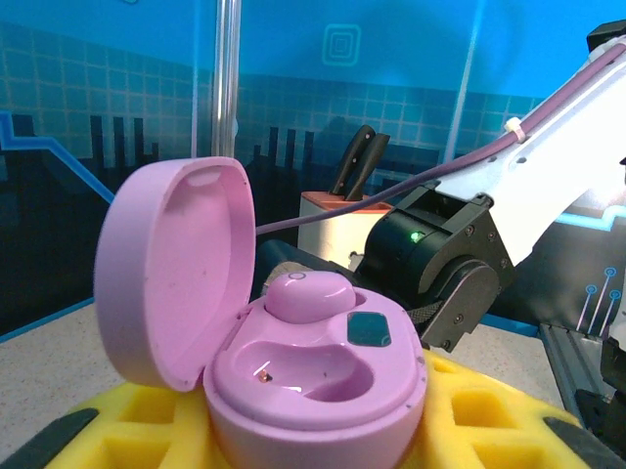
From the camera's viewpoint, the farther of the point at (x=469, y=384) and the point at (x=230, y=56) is the point at (x=230, y=56).
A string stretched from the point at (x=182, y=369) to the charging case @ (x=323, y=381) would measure 0.024m.
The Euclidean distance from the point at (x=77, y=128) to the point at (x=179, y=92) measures 0.235m.
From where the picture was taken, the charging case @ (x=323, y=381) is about 0.067m away.
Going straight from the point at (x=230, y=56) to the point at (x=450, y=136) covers 0.497m.
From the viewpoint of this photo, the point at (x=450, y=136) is 0.715m away.
